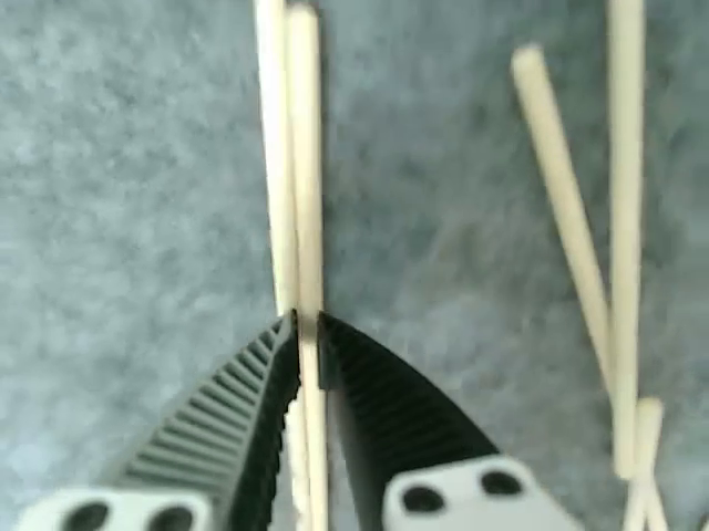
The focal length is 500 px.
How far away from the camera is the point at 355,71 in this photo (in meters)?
0.098

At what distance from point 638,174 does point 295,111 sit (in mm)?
75

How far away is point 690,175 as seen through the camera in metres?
0.110

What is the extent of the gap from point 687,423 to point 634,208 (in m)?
0.078

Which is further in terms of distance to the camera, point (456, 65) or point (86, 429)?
point (86, 429)

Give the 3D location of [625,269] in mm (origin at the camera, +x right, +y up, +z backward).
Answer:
(64, 0, -119)

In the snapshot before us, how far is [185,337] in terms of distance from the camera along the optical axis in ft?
0.421

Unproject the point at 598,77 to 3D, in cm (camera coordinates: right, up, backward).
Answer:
(4.8, 3.8, -10.0)

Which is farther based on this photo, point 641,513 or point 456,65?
point 641,513

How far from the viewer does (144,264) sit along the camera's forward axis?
11.8 cm

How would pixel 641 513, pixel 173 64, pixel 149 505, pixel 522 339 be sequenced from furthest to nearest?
1. pixel 641 513
2. pixel 522 339
3. pixel 173 64
4. pixel 149 505

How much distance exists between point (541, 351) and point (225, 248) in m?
0.086

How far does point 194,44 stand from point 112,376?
0.089 metres

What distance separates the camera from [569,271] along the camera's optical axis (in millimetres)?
121

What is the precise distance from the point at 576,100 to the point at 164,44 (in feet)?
0.268

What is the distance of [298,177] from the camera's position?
0.108 m

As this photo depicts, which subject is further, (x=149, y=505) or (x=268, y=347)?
(x=268, y=347)

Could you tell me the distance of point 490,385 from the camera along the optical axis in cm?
13.9

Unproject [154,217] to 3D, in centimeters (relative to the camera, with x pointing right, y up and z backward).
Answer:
(-4.5, 1.1, -11.2)

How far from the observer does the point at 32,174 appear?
0.107m

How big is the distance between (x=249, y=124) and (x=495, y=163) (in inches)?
2.07

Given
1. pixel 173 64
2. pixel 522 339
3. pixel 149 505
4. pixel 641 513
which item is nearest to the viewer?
pixel 149 505

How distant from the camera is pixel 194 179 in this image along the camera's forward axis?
0.354 feet
